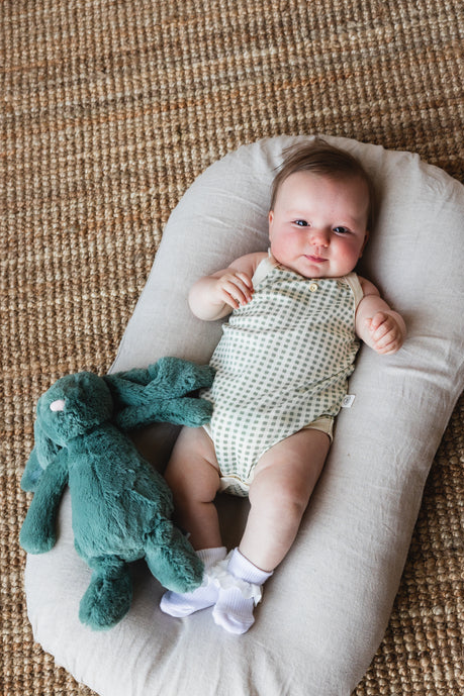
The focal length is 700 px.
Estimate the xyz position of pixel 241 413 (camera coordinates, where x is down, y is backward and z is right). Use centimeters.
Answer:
(10, -102, 1)

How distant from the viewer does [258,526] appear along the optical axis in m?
0.96

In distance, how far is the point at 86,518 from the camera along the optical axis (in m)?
0.92

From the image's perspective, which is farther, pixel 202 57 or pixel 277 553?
pixel 202 57

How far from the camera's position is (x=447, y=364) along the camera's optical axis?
40.7 inches

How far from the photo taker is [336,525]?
0.97m

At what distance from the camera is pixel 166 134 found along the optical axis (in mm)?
1405

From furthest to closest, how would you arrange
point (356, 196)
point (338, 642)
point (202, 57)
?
point (202, 57), point (356, 196), point (338, 642)

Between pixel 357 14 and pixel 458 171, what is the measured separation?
40 cm

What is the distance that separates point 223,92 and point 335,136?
284 mm

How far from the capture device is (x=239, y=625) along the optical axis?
94 centimetres

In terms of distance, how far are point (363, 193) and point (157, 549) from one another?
2.03 ft

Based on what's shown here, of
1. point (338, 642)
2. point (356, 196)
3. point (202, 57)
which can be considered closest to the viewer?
point (338, 642)

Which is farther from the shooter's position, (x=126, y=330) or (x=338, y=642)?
(x=126, y=330)

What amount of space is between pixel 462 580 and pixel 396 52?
3.29ft

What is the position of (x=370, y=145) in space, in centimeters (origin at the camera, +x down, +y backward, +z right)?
(-34, -119, 24)

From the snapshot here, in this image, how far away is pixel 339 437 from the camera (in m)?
1.04

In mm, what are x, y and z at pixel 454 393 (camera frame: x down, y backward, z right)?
(68, -1044, 334)

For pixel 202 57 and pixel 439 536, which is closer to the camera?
pixel 439 536

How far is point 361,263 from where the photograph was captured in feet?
3.85

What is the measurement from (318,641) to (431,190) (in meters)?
0.70

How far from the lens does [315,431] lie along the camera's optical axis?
104 centimetres

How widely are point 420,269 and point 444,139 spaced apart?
39 centimetres
